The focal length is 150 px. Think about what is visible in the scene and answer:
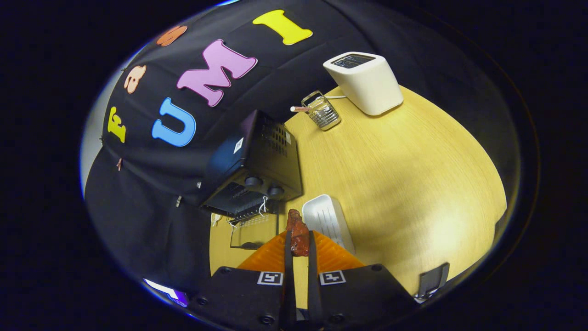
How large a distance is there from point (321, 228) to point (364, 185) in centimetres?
13.2

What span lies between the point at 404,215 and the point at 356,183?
0.129 metres

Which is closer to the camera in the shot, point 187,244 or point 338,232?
point 338,232

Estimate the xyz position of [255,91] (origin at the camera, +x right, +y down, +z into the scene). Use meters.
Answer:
(-0.208, -0.443, 0.607)

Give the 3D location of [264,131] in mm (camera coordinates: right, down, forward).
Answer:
(-84, -115, 361)

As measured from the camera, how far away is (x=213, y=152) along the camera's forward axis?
0.829 metres

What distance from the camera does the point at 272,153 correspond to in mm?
342

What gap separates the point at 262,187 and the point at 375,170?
9.55 inches

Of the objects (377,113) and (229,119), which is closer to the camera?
(377,113)

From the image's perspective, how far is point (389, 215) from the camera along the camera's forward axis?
0.221 meters

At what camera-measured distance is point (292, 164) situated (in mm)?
389

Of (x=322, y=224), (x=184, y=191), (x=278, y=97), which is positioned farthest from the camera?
(x=184, y=191)

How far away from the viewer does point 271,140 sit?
1.191 ft

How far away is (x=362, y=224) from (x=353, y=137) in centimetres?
24.6

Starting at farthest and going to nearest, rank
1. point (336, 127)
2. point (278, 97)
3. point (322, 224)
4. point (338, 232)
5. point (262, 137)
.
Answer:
point (278, 97) → point (336, 127) → point (262, 137) → point (322, 224) → point (338, 232)

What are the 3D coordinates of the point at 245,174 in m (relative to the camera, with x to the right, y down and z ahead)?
(-0.100, 0.007, 0.275)

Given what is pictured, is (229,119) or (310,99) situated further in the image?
(229,119)

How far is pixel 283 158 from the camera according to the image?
368 millimetres

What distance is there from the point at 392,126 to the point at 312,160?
0.800ft

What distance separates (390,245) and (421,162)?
0.184 metres

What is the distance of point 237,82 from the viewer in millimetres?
552

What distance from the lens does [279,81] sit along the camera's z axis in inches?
23.11

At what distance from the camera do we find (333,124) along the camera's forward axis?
42.3 cm
